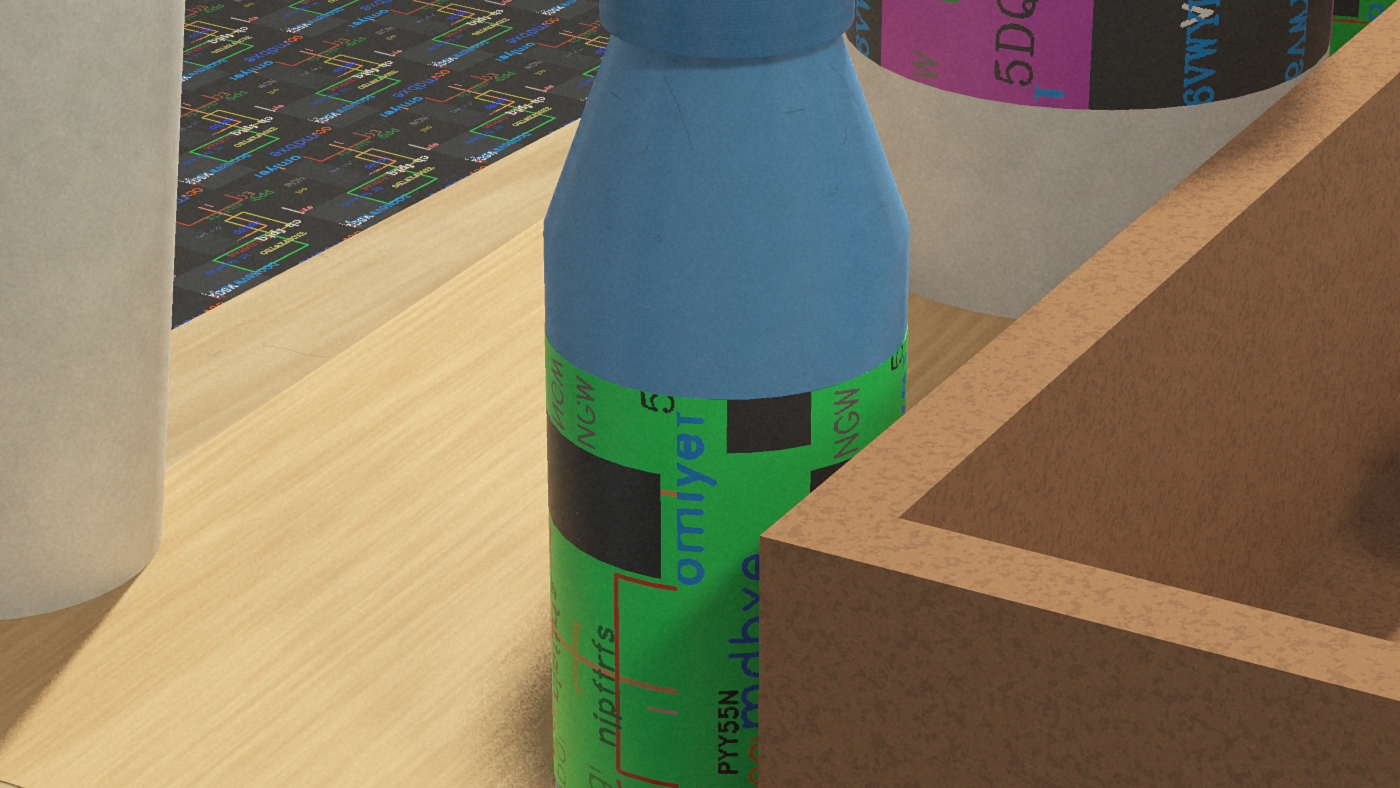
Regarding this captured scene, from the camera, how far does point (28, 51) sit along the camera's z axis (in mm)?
483

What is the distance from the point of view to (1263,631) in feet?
1.210

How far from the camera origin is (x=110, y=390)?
518 mm

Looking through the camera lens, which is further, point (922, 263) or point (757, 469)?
point (922, 263)

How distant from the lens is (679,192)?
40.9 centimetres

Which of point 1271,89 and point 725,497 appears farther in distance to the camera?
point 1271,89

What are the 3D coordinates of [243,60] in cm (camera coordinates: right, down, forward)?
(-37.4, -27.3, 291.7)

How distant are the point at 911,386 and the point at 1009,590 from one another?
0.224 metres

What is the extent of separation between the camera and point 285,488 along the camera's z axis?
0.566m

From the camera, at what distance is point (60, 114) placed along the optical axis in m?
0.490

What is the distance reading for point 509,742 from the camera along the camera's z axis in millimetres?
495

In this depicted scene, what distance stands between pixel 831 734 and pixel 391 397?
216 mm

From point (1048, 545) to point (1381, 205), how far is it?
0.119 m

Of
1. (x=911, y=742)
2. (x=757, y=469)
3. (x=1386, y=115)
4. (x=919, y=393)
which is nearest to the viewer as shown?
(x=911, y=742)

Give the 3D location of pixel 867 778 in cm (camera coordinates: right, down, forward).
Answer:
(1.9, 4.3, 39.4)

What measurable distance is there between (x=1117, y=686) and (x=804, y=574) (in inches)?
1.47

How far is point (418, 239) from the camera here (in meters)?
0.659

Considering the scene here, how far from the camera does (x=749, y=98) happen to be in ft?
1.335

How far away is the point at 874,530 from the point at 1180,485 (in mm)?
96

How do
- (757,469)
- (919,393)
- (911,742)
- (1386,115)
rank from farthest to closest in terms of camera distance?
(919,393), (1386,115), (757,469), (911,742)

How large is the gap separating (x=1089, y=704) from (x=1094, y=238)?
0.820 feet

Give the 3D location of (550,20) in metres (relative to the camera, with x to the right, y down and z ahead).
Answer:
(-0.126, -0.316, 3.006)
